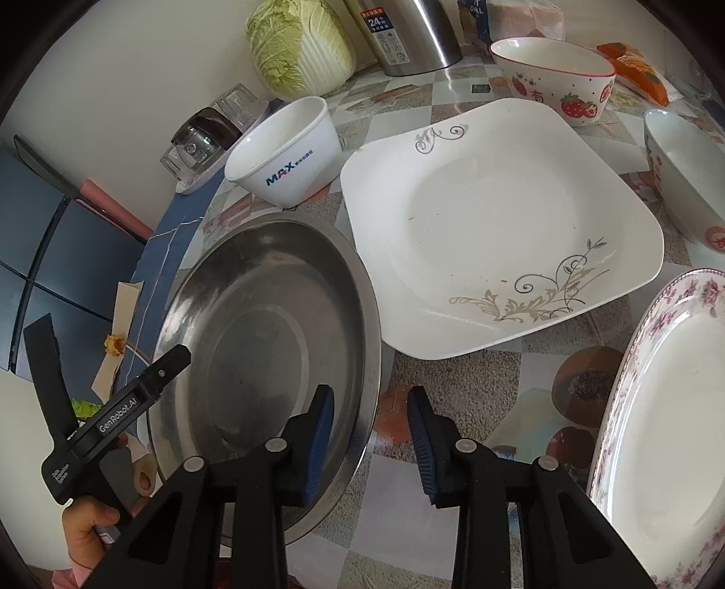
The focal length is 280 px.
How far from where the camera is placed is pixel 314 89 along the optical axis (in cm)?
30.1

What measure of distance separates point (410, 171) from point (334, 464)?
0.190 m

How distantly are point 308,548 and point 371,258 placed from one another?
0.574 feet

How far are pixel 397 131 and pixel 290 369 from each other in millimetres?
227

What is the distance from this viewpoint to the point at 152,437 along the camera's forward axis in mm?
170

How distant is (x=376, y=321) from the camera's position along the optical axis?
0.392 feet

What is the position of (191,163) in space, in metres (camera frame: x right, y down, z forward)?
(-0.333, -0.295, 0.388)

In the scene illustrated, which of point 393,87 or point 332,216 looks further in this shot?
point 393,87

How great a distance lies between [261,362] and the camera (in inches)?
7.24

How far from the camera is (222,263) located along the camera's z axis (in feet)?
0.713

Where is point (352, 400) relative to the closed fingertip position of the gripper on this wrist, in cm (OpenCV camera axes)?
(-0.9, 0.6, 1.3)

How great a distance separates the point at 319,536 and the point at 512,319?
15.4 cm

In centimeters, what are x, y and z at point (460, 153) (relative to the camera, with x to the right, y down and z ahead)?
(6.6, -11.8, 16.5)

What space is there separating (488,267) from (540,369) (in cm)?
5.9

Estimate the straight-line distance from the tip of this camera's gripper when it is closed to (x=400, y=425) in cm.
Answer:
2.2

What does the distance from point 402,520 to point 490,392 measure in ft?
0.253

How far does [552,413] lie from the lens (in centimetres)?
10.3

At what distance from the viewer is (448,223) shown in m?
0.154

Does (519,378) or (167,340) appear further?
(167,340)

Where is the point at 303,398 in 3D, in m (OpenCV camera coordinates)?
(-0.039, 0.047, 0.160)

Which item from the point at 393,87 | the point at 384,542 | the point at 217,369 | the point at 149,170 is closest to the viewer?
the point at 384,542

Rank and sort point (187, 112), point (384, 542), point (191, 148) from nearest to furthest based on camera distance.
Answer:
point (384, 542) < point (191, 148) < point (187, 112)

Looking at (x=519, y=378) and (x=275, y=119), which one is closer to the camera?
(x=519, y=378)

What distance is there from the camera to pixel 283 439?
78 mm

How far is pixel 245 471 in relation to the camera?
63 millimetres

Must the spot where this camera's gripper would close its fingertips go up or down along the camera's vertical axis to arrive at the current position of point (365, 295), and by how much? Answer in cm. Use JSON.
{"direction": "up", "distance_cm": 4.7}

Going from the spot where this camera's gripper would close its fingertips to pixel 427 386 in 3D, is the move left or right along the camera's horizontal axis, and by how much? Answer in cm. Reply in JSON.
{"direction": "right", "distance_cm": 2.9}
